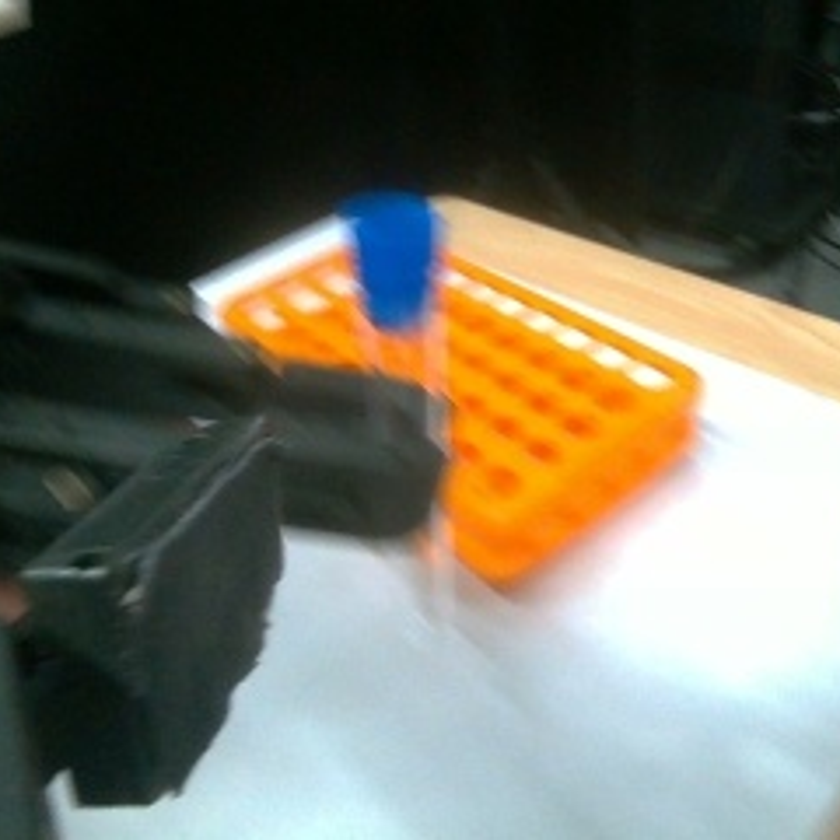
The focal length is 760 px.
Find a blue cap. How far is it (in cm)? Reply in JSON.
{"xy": [390, 218], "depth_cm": 12.3}
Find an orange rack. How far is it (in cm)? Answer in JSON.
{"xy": [575, 404], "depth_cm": 31.8}
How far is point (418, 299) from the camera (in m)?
0.128
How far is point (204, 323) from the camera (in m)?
0.168
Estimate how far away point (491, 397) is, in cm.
32.8
